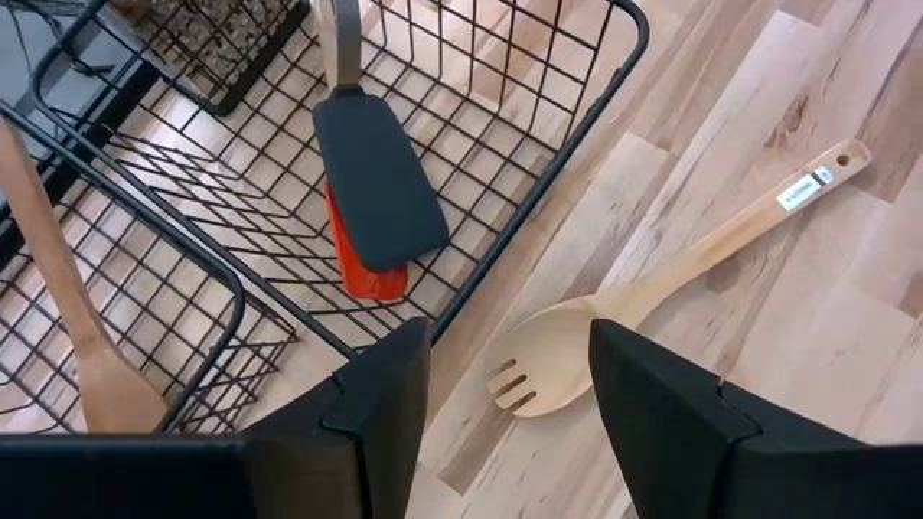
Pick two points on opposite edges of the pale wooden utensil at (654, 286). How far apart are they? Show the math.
Actual size: about 30.7 cm
Opposite edges: (494, 398), (860, 142)
Apparent size = sqrt((860 - 494)^2 + (398 - 142)^2) = 447 px
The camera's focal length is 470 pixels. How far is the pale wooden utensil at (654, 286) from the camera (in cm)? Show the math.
Distance from the camera = focal length * actual size / apparent size = 470 * 30.7 / 447 = 32.3 cm
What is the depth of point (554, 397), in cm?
31.3
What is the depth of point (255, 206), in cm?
36.9
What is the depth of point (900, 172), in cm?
31.9
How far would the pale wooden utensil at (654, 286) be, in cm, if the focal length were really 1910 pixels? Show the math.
Distance from the camera = focal length * actual size / apparent size = 1910 * 30.7 / 447 = 131.2 cm
